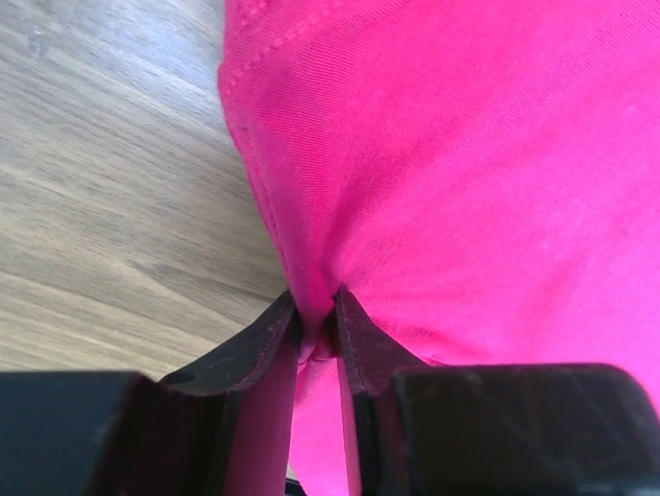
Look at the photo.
**Question:** Distance of the spot at [643, 230] from the lens in centimeters? Number only.
**Answer:** 13.5

**Question:** Which sits further from the lens, the spot at [415, 111] or the spot at [311, 254]?
**Answer:** spot at [311, 254]

**Question:** So how far is the bright crimson-pink cloth t-shirt located at [466, 154] from the spot at [75, 24] in centimeters? Number only.
**Answer:** 10.5

**Question:** How far do you reckon the spot at [311, 254] is from the spot at [643, 230] in centimeters? Number only.
**Answer:** 11.2

**Question:** What's the range from the camera to the bright crimson-pink cloth t-shirt located at [466, 154] in centimeters? Number only.
**Answer:** 11.7

**Question:** Compare the spot at [143, 218] with the spot at [174, 70]: which one is closer to the camera?
**Answer:** spot at [174, 70]

**Question:** Measure the spot at [143, 218] to the spot at [174, 70], straight line. (in centimeters) Number only.
**Answer:** 4.7

**Question:** what depth is the spot at [75, 24] at
(in centimeters) Number only.
**Answer:** 9.8

